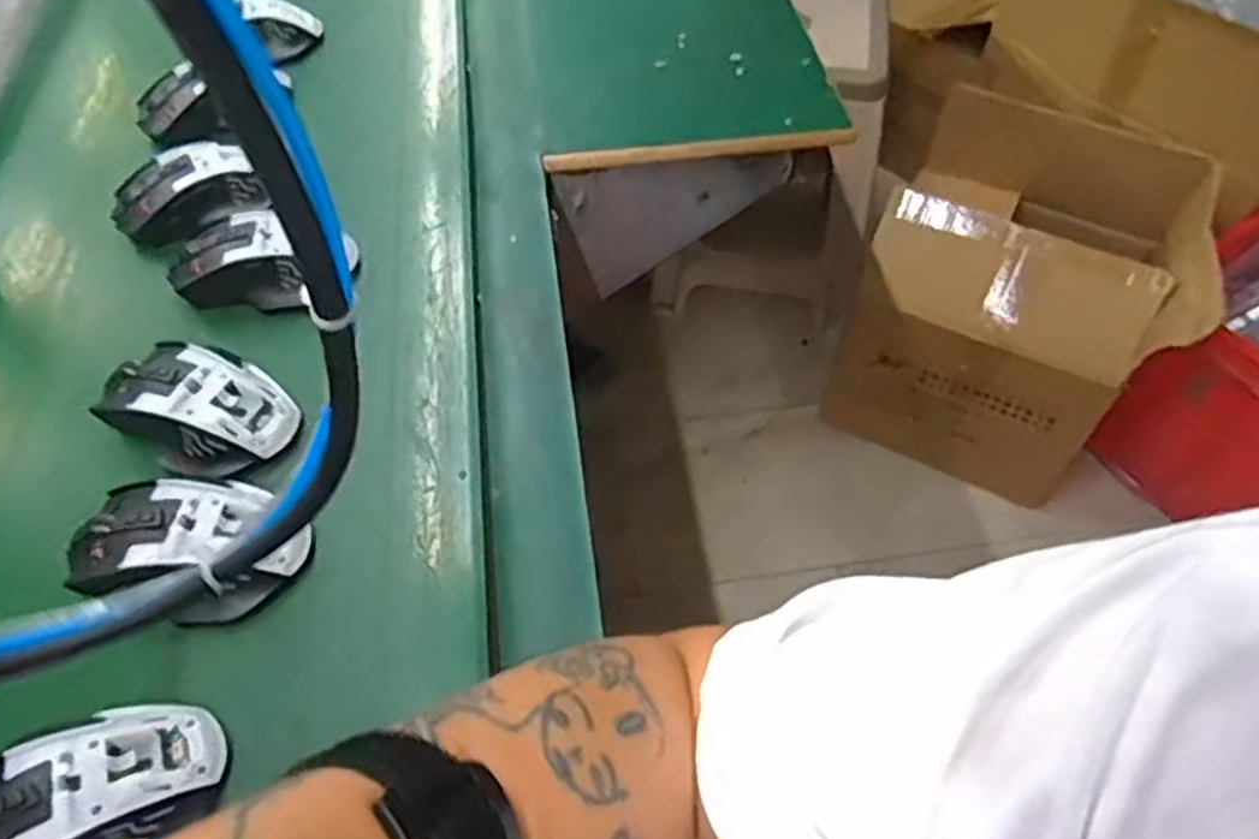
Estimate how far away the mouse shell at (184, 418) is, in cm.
49.2
